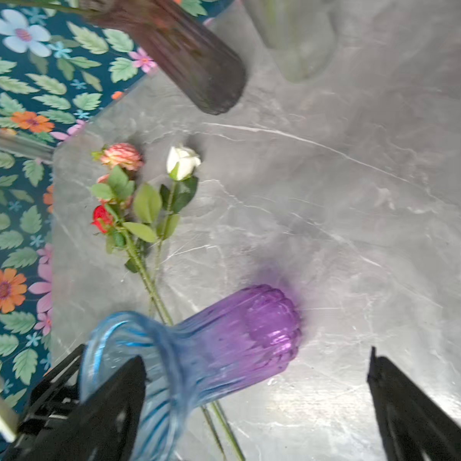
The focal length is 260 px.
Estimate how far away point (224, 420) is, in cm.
37.5
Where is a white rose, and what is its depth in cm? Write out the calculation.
Location: (183, 157)
Opposite edges: (179, 180), (187, 148)
Size in pixels = √((187 - 179)² + (180 - 148)²) = 33 px
True size ≈ 5.3 cm
Distance = focal length × true size / size in pixels = 260 × 5.3 / 33 = 41.8 cm
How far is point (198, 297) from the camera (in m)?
0.43
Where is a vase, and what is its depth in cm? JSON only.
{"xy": [196, 60], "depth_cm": 35.0}
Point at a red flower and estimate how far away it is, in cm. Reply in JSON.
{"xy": [101, 216], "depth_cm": 51.9}
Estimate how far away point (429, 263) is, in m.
0.28
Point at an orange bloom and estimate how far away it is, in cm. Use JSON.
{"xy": [4, 287], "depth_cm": 65.7}
